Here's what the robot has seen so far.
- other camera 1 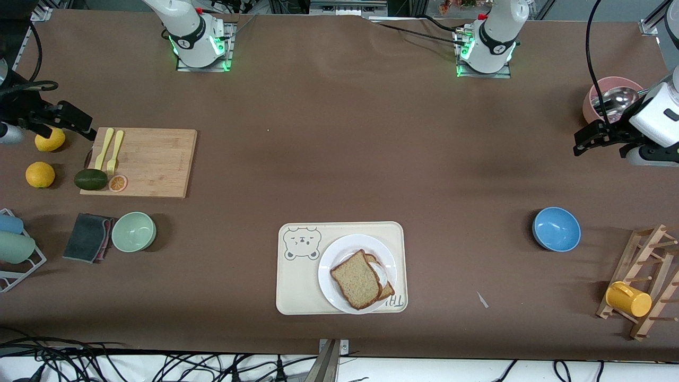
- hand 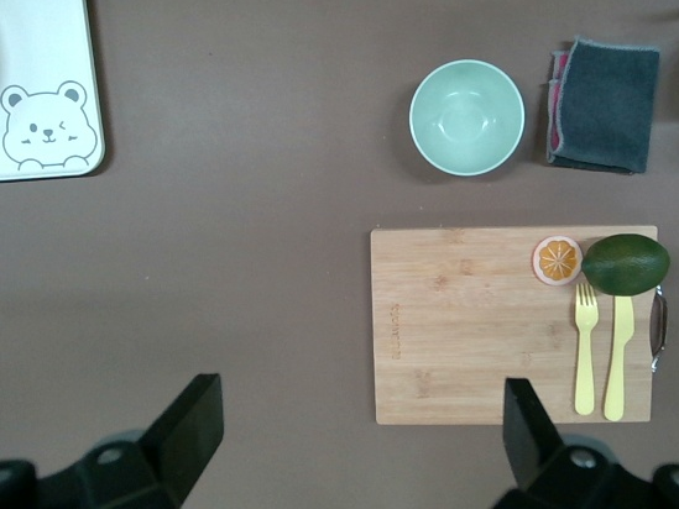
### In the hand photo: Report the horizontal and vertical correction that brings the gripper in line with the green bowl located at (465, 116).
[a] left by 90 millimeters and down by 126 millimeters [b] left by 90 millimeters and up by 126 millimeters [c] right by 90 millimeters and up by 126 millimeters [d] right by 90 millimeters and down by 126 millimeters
c

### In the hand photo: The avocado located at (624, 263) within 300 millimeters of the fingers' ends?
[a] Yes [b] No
b

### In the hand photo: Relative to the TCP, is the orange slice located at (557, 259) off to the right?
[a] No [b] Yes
b

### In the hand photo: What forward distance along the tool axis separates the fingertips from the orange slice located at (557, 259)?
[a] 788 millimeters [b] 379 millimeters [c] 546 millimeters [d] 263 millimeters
b

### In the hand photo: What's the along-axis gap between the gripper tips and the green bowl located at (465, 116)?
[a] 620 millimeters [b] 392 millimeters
b

